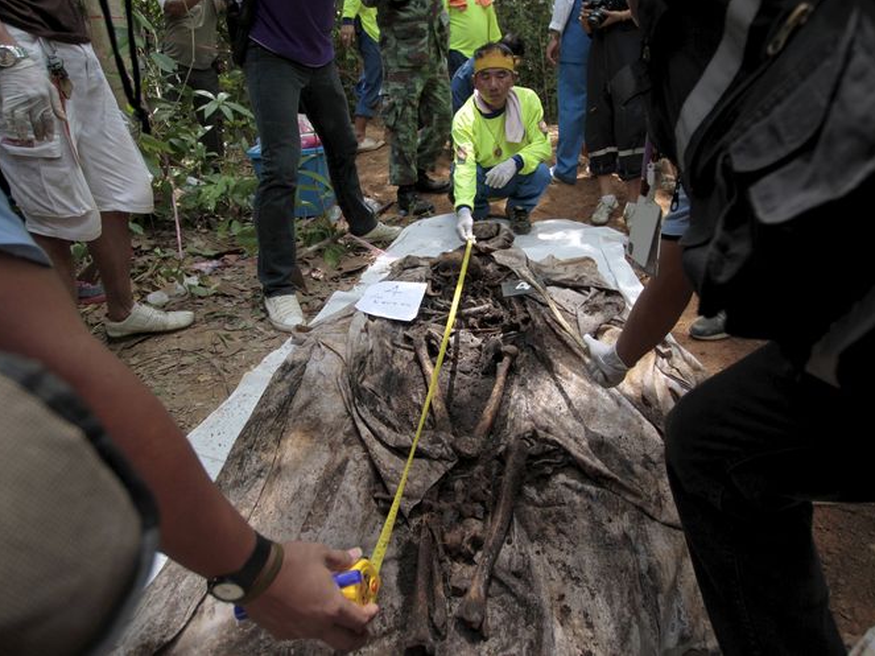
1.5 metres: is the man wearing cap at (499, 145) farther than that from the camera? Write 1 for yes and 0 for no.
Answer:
1
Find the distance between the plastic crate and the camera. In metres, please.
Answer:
3.0 metres
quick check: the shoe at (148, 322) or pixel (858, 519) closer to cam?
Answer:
pixel (858, 519)
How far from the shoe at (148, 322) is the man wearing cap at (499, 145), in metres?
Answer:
1.6 metres
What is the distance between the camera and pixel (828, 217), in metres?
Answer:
0.7 metres
